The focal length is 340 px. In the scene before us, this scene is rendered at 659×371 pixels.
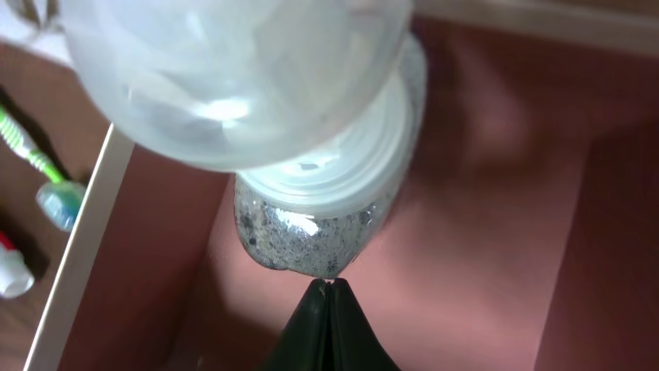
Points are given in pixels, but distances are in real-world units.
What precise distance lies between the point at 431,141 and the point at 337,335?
14.2 cm

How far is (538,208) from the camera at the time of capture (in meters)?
0.172

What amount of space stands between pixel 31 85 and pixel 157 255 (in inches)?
7.62

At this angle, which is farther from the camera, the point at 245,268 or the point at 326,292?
the point at 245,268

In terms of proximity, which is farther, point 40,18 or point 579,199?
point 40,18

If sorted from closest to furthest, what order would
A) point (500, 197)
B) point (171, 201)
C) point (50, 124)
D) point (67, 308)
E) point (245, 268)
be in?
1. point (67, 308)
2. point (171, 201)
3. point (500, 197)
4. point (245, 268)
5. point (50, 124)

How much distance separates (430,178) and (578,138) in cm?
7.7

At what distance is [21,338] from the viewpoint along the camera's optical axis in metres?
0.218

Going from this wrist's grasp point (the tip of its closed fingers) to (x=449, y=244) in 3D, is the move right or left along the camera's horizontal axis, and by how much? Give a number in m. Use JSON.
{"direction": "right", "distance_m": 0.066}

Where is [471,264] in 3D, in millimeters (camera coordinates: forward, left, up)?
(175, -76, -42)

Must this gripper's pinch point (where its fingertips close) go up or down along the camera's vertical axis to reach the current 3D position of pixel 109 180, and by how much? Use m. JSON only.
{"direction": "up", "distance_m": 0.036}

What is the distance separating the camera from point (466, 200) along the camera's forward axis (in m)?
0.179

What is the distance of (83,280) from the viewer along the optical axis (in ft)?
0.387

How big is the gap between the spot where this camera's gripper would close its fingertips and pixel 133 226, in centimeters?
8.9

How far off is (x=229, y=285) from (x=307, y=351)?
5.86 inches

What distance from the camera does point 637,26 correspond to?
100 mm

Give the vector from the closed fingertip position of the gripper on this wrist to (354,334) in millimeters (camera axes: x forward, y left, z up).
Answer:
(-29, -6, 5)

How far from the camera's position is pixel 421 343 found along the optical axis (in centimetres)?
17.5

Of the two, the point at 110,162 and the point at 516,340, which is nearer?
the point at 110,162

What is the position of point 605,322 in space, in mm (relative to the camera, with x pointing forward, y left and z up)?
(128, -108, -53)

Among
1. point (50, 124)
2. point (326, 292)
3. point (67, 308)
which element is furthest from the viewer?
point (50, 124)

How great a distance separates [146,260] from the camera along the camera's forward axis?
5.85 inches

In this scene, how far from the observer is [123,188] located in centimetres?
12.2

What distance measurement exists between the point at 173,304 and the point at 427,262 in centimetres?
14.1

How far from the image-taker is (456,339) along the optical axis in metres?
0.172

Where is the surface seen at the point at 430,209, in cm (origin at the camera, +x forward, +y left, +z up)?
(18.2, -5.7, -1.4)

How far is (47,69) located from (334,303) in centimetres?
28.4
